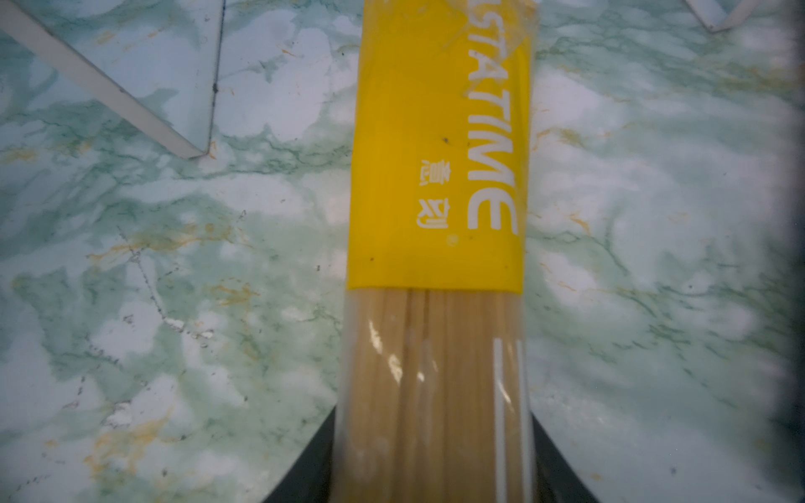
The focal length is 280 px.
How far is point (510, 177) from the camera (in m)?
0.090
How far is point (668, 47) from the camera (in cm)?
14.6
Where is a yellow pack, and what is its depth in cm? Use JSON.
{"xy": [440, 156], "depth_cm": 9.0}
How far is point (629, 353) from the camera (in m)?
0.102
